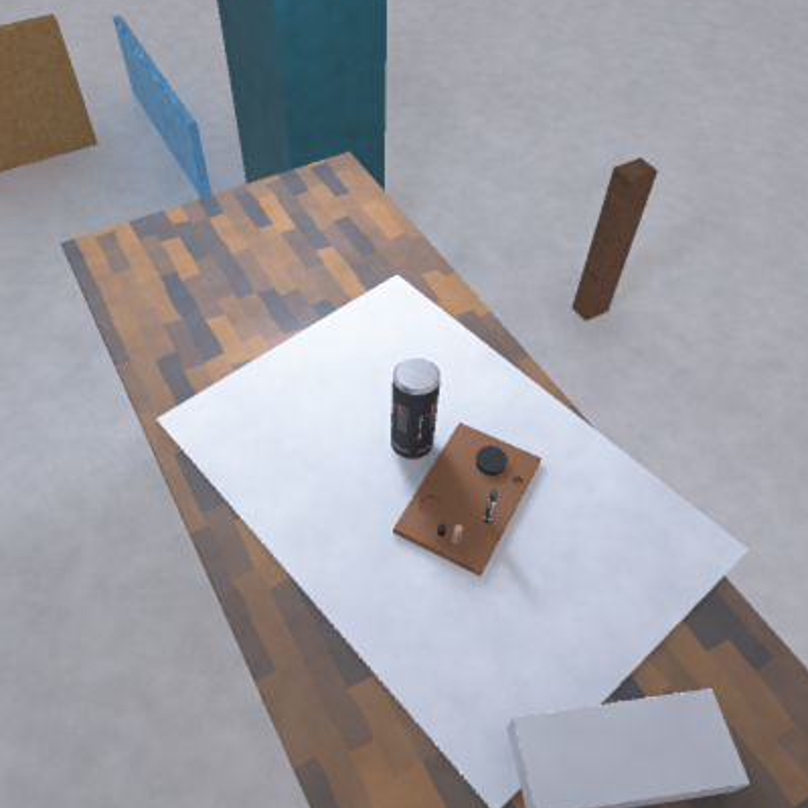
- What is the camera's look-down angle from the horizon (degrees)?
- 52°
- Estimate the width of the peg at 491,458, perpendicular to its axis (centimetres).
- 4cm
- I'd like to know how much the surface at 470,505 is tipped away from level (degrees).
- 0°
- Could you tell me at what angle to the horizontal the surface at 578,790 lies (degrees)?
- 0°
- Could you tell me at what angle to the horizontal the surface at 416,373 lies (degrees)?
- 0°
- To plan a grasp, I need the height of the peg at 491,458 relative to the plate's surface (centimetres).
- 1cm
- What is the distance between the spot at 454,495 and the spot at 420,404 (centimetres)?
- 12cm
